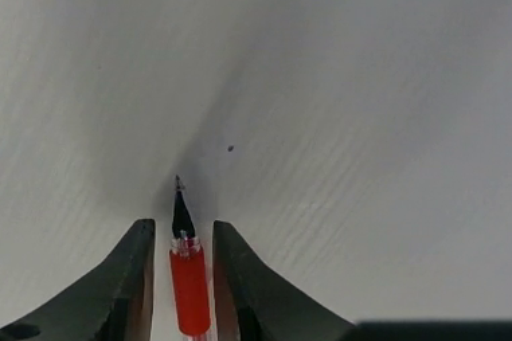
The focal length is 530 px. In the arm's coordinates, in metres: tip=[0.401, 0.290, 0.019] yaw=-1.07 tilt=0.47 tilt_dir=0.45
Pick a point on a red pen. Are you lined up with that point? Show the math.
Red pen: pixel (187, 254)
Spot straight below the gripper: (181, 224)
Gap right in the image ≈ 0.002 m
Gap up in the image ≈ -0.009 m
Image right, in the arm's axes = (cos(yaw), sin(yaw)) = (cos(-1.07), sin(-1.07)) = (0.480, -0.877)
Image up, in the arm's axes = (-sin(yaw), cos(yaw)) = (0.877, 0.480)
Move = gap right × image right + gap up × image up = 0.002 × (0.480, -0.877) + (-0.009) × (0.877, 0.480) = (-0.007, -0.006) m
Goal = tip + move = (0.401, 0.290) + (-0.007, -0.006) = (0.394, 0.284) m
Length of the move = √((-0.007)² + (-0.006)²) = 0.009 m
Lined up (within 0.02 m)? 0.009 < 0.02, so yes
